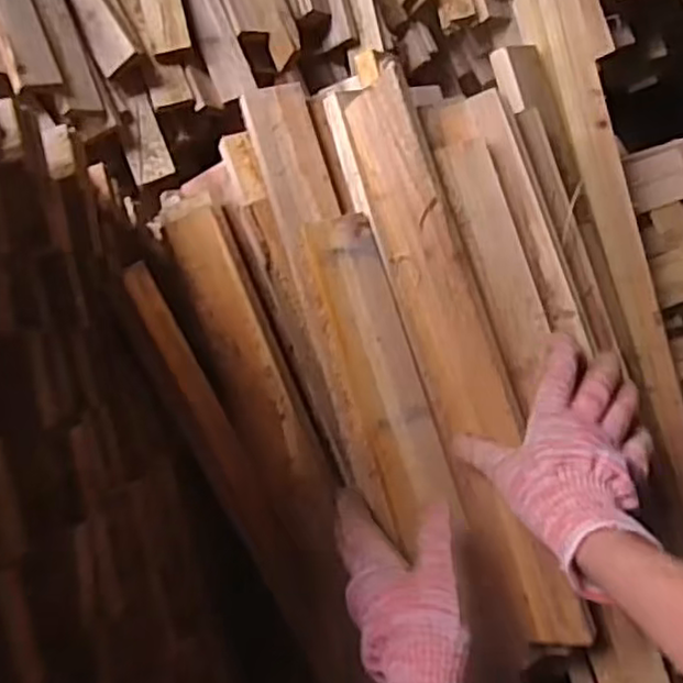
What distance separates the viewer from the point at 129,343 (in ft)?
1.748

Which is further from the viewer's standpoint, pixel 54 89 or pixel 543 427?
pixel 54 89

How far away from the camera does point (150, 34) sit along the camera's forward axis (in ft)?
2.986

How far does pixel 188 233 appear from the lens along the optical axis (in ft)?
2.043

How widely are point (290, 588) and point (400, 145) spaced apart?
1.203 feet

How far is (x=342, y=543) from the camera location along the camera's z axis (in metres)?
0.541

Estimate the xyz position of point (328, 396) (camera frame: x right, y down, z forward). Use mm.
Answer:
(-12, 43, 593)

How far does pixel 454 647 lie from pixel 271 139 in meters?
0.401

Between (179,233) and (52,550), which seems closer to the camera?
(52,550)

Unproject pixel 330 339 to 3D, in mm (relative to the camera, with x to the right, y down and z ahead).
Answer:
(-10, -3, 581)

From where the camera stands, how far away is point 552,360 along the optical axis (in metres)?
0.560

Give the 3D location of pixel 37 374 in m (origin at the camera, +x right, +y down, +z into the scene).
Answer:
(-0.161, 0.017, 0.372)

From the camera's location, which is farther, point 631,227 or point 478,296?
point 631,227

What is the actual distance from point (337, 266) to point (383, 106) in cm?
13.3

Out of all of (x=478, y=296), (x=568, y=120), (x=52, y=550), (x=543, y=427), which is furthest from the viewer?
(x=568, y=120)

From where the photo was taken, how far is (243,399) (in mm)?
612

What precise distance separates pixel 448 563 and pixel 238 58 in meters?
0.736

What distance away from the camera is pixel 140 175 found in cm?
90.0

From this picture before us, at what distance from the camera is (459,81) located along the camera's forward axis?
4.011 ft

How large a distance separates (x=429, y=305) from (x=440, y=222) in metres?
0.066

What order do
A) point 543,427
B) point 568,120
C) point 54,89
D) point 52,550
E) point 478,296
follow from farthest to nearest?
point 54,89
point 568,120
point 478,296
point 543,427
point 52,550

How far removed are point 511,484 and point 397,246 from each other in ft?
0.660

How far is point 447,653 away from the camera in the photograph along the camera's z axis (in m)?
0.449
